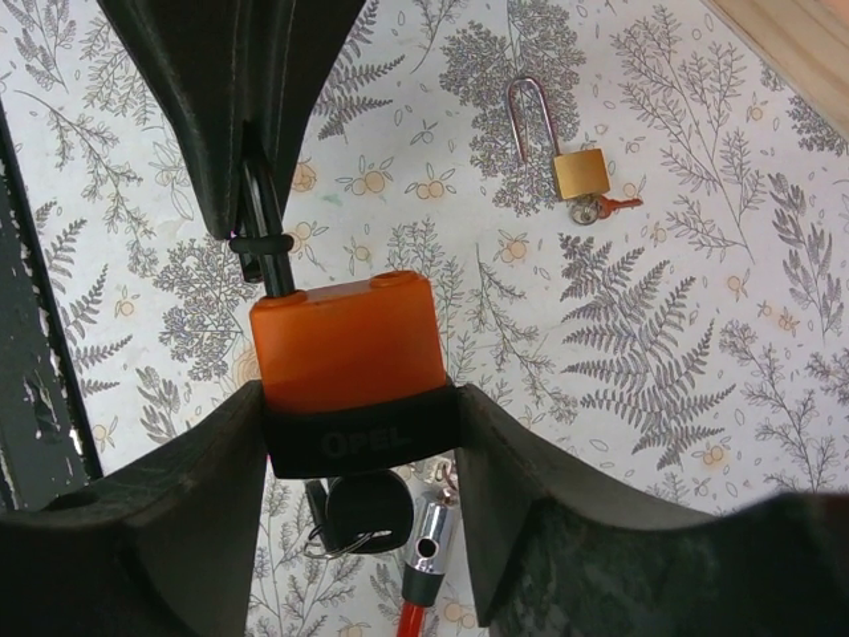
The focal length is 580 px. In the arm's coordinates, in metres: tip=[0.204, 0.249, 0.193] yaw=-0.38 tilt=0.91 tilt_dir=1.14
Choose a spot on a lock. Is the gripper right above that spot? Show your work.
Lock: pixel (577, 166)
Spot straight below the gripper: (363, 395)
Error right in the image ≈ 0.135 m
Error up in the image ≈ 0.116 m
Image right, in the arm's axes = (cos(yaw), sin(yaw)) = (cos(-0.38), sin(-0.38)) = (0.929, -0.371)
Image up, in the arm's axes = (-sin(yaw), cos(yaw)) = (0.371, 0.929)
Move = error right * image right + error up * image up = 0.135 * (0.929, -0.371) + 0.116 * (0.371, 0.929) = (0.168, 0.058) m
Goal = tip + move = (0.204, 0.249) + (0.168, 0.058) = (0.372, 0.307) m
Distance to move = sqrt(0.168^2 + 0.058^2) = 0.178 m
Lined up (within 0.02 m)? 0.178 >= 0.02, so no
